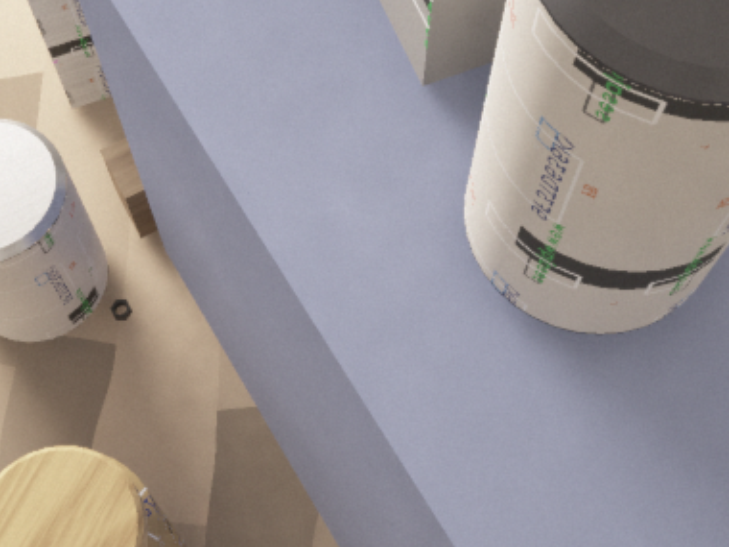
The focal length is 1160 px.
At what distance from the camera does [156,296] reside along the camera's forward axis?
2.006 feet

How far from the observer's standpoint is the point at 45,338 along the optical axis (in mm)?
594

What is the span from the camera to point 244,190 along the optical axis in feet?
1.037

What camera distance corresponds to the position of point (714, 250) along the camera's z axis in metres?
0.262

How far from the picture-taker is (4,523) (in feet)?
1.392

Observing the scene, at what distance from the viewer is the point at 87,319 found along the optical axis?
1.988 feet

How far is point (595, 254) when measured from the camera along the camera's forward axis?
0.834 ft

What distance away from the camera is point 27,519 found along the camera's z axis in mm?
425
